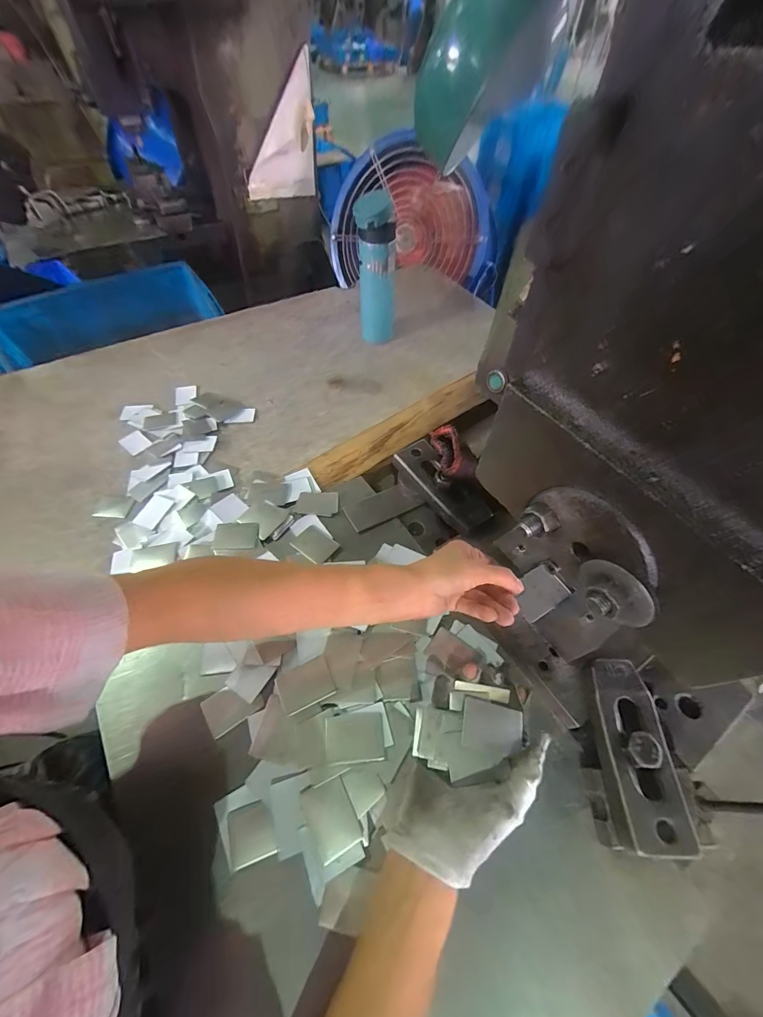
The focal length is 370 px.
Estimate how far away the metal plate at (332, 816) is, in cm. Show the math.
Edge pixels: (316, 785), (345, 853)
Real size ≈ 5.7 cm
Apparent size = √((345 - 316)² + (853 - 785)²) = 74 px
Distance = focal length × real size / apparent size = 370 × 5.7 / 74 = 28.5 cm
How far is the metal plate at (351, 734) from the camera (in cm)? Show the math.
Edge pixels: (324, 738), (384, 738)
Real size ≈ 5.1 cm
Apparent size = 384 - 324 = 60 px
Distance = focal length × real size / apparent size = 370 × 5.1 / 60 = 31.4 cm
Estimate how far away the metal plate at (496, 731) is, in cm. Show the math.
Edge pixels: (463, 720), (523, 737)
Real size ≈ 5.0 cm
Apparent size = √((523 - 463)² + (737 - 720)²) = 62 px
Distance = focal length × real size / apparent size = 370 × 5.0 / 62 = 29.8 cm
